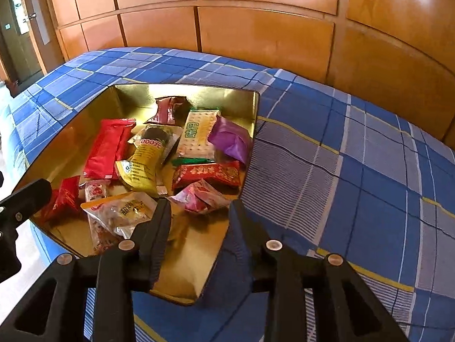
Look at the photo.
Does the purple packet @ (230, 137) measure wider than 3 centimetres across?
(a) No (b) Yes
b
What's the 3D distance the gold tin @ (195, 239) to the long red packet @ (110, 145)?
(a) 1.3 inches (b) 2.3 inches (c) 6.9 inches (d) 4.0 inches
c
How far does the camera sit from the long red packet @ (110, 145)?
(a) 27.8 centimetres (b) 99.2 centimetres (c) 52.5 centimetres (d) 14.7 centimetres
a
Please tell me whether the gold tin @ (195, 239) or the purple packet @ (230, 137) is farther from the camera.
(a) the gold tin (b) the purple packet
b
